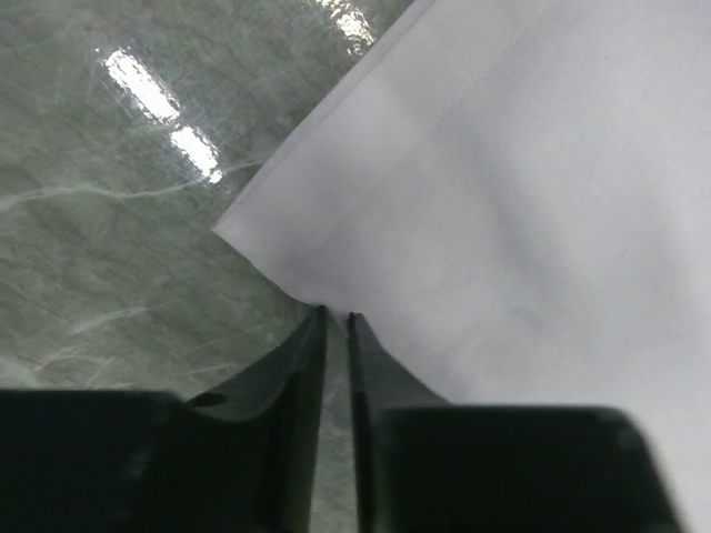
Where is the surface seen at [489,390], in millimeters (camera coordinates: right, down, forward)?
(56, 50, 179)

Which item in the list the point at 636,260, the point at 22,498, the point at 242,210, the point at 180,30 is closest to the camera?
the point at 22,498

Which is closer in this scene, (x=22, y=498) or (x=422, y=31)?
(x=22, y=498)

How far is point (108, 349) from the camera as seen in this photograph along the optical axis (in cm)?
15.1

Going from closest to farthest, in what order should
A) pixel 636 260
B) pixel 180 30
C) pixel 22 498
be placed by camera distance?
1. pixel 22 498
2. pixel 180 30
3. pixel 636 260

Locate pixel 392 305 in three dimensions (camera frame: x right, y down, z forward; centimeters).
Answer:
(1.4, 1.3, 15.8)

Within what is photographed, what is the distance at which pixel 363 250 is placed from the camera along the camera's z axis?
148 mm

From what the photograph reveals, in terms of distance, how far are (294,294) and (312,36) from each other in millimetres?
80

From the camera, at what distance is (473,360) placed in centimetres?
17.2

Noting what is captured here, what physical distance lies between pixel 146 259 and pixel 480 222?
11.1 centimetres

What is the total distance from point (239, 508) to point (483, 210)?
0.121 metres

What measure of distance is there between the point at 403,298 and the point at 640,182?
91 mm

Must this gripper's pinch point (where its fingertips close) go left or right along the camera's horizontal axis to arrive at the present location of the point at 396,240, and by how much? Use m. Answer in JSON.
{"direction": "right", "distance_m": 0.020}

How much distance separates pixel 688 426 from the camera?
0.664 feet

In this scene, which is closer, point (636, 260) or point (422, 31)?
point (422, 31)

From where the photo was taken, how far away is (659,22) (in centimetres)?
13.0

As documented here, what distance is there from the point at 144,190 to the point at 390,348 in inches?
3.93

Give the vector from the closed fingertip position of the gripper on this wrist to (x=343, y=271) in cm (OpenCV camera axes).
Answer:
(0.2, -1.7, 0.0)

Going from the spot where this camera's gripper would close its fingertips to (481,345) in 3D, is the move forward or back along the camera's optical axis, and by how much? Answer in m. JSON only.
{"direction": "forward", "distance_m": 0.020}

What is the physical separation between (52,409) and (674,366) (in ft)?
0.739

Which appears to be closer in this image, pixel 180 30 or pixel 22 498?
pixel 22 498

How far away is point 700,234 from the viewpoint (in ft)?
0.527

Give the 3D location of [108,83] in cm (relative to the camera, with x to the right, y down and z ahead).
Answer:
(-6.8, -5.1, 11.9)

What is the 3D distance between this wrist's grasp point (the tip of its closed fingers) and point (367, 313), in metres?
0.014

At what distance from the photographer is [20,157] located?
12.3 centimetres

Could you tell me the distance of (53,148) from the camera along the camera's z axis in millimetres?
123

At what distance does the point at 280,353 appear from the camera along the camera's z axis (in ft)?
0.339
